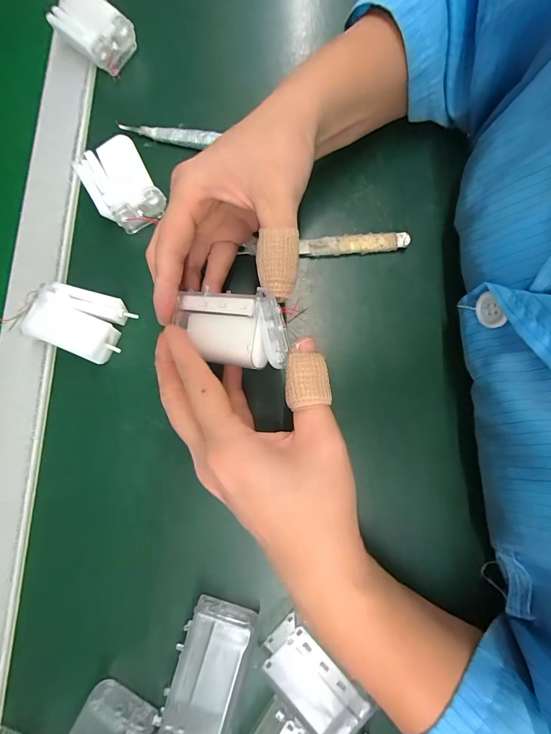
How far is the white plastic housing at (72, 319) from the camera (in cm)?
22.8
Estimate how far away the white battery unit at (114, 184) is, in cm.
24.1
